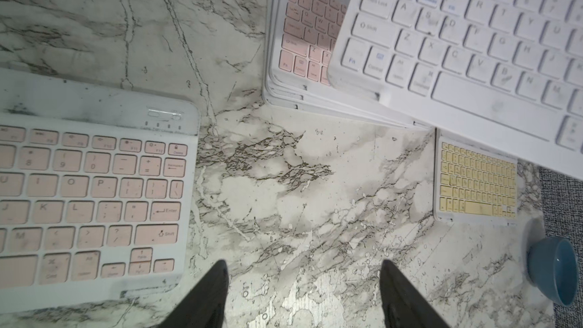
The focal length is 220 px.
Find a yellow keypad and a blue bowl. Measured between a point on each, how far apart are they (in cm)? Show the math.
Yellow keypad: pixel (477, 190), depth ≈ 38.8 cm
Blue bowl: pixel (551, 255), depth ≈ 41.7 cm
Offset in the image plane ≈ 20.2 cm
Depth offset = 41.7 - 38.8 = 2.9 cm
Total distance = √(offset in the image plane² + depth offset²) = √(20.2² + 2.9²) = 20.4 cm
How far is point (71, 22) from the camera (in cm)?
16.8
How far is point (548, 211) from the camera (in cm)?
51.3
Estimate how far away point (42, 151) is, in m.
0.15
